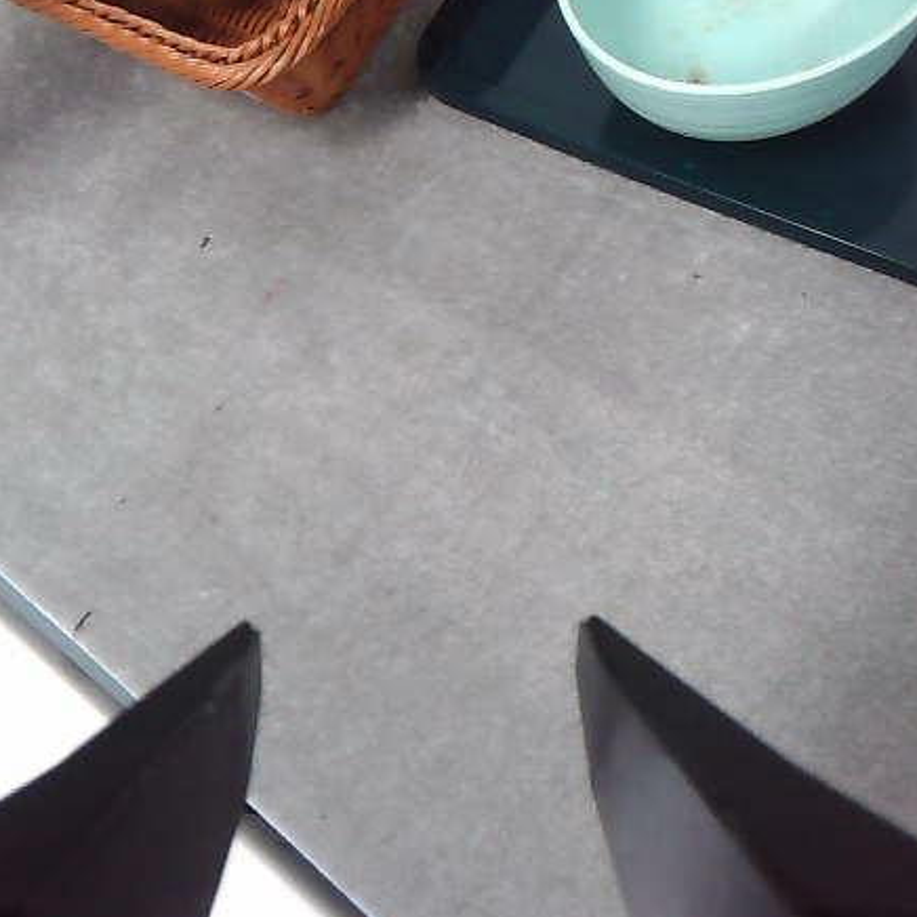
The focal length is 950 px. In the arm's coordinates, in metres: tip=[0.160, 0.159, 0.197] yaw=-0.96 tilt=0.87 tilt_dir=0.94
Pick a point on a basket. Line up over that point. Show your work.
Basket: at (293, 36)
Spot straight below the gripper: (631, 773)
Error right in the picture ≈ -0.084 m
Error up in the picture ≈ 0.239 m
Picture right, in the arm's axes = (cos(yaw), sin(yaw)) = (cos(-0.96), sin(-0.96)) = (0.574, -0.819)
Picture up, in the arm's axes = (-sin(yaw), cos(yaw)) = (0.819, 0.574)
Move = error right · picture right + error up · picture up = -0.084 · (0.574, -0.819) + 0.239 · (0.819, 0.574) = (0.148, 0.206) m
Target = tip + move = (0.160, 0.159) + (0.148, 0.206) = (0.308, 0.365) m
Distance to move = √(0.148² + 0.206²) = 0.254 m
Lined up to begin with (within 0.02 m)? 0.254 ≥ 0.02, so no
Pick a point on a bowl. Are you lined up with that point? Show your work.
Bowl: at (754, 15)
Spot straight below the gripper: (631, 773)
Error right in the picture ≈ 0.069 m
Error up in the picture ≈ 0.256 m
Picture right, in the arm's axes = (cos(yaw), sin(yaw)) = (cos(-0.96), sin(-0.96)) = (0.574, -0.819)
Picture up, in the arm's axes = (-sin(yaw), cos(yaw)) = (0.819, 0.574)
Move = error right · picture right + error up · picture up = 0.069 · (0.574, -0.819) + 0.256 · (0.819, 0.574) = (0.249, 0.090) m
Target = tip + move = (0.160, 0.159) + (0.249, 0.090) = (0.409, 0.249) m
Distance to move = √(0.249² + 0.090²) = 0.265 m
Lined up (within 0.02 m)? 0.265 ≥ 0.02, so no
